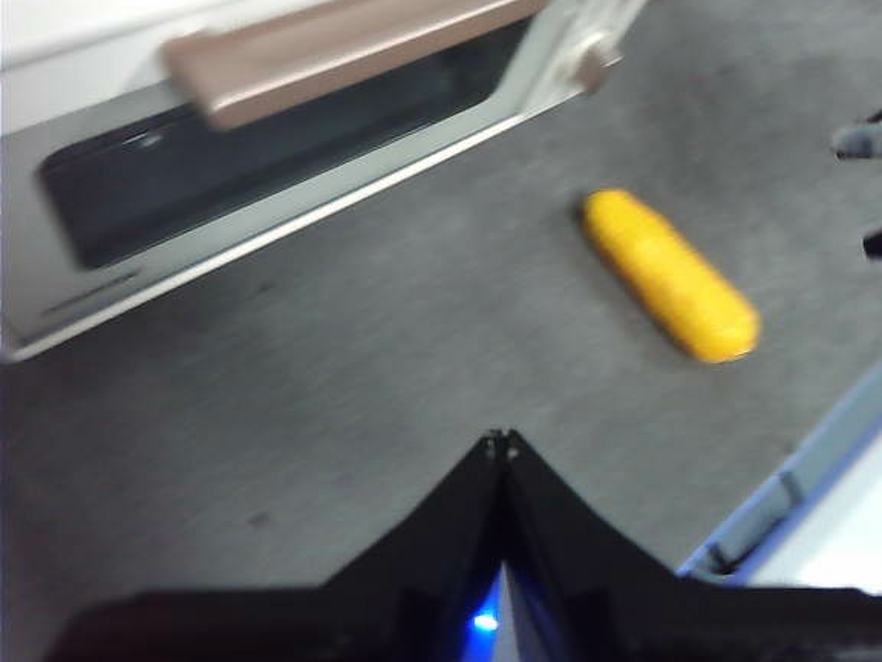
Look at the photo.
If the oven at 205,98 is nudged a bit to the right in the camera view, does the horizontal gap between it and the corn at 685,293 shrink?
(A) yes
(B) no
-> A
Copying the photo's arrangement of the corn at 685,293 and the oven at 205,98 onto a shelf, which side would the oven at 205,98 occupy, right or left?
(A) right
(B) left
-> B
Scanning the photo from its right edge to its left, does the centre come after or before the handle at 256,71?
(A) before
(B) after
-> A
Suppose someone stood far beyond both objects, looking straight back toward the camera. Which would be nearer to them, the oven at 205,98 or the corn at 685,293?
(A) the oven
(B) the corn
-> B
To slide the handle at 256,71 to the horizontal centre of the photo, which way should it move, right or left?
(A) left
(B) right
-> B
